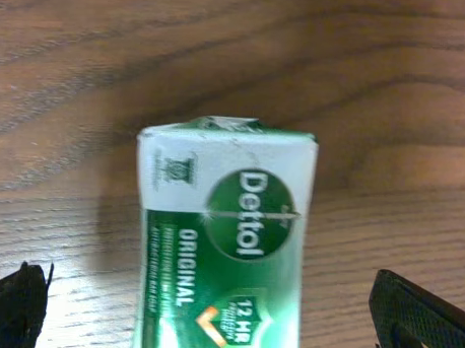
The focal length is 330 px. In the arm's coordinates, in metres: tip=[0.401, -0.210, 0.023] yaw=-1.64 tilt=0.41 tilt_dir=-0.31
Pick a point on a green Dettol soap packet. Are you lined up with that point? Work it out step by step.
Green Dettol soap packet: pixel (225, 246)
Spot straight below the gripper: (205, 292)
Offset right in the image ~ 0.006 m
Offset up in the image ~ 0.014 m
Image right, in the arm's axes = (cos(yaw), sin(yaw)) = (cos(-1.64), sin(-1.64)) = (-0.069, -0.998)
Image up, in the arm's axes = (-sin(yaw), cos(yaw)) = (0.998, -0.069)
Move = offset right * image right + offset up * image up = 0.006 * (-0.069, -0.998) + 0.014 * (0.998, -0.069) = (0.014, -0.007) m
Goal = tip + move = (0.401, -0.210) + (0.014, -0.007) = (0.415, -0.217) m
Length of the move = sqrt(0.014**2 + (-0.007)**2) = 0.016 m
Lined up (within 0.02 m)? 0.016 < 0.02, so yes
